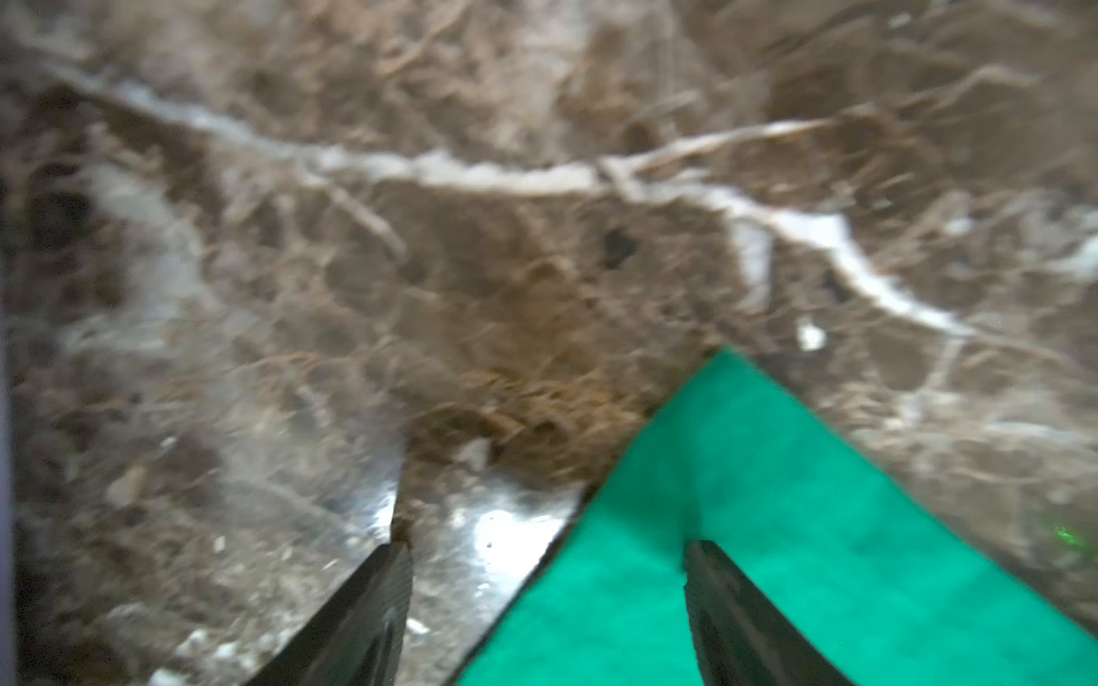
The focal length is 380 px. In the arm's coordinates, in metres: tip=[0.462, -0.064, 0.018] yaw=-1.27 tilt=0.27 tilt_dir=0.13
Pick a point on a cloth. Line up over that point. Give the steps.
Cloth: at (738, 470)
Going straight down, the gripper lands at: (544, 549)
Gap right in the picture ~ 0.048 m
Gap up in the picture ~ 0.021 m
Picture right, in the arm's axes = (cos(yaw), sin(yaw)) = (cos(-1.27), sin(-1.27)) = (0.296, -0.955)
Picture up, in the arm's axes = (-sin(yaw), cos(yaw)) = (0.955, 0.296)
Move = gap right * picture right + gap up * picture up = 0.048 * (0.296, -0.955) + 0.021 * (0.955, 0.296) = (0.034, -0.040) m
Target = tip + move = (0.462, -0.064) + (0.034, -0.040) = (0.496, -0.104) m
Distance to move = sqrt(0.034**2 + (-0.040)**2) = 0.052 m
Lined up to begin with (within 0.02 m)? 0.052 >= 0.02, so no
